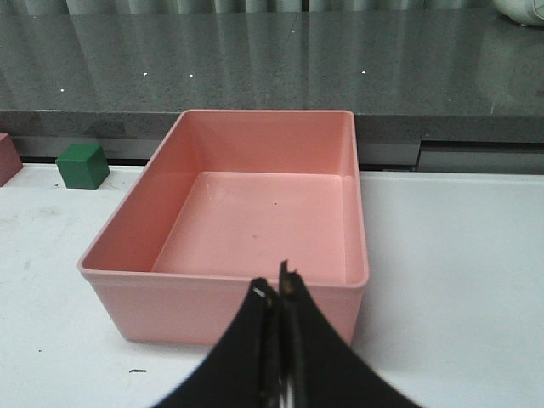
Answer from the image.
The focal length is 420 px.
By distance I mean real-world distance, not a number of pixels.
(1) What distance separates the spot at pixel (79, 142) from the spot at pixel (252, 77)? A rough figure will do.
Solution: Best guess: 0.30 metres.
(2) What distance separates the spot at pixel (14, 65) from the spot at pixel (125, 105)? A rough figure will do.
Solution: Best guess: 0.33 metres.
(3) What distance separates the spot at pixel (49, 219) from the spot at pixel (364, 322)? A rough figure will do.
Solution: Best guess: 0.44 metres.
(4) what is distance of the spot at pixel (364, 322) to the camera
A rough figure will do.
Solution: Somewhere near 0.42 metres.
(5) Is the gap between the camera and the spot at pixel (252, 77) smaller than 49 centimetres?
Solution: no
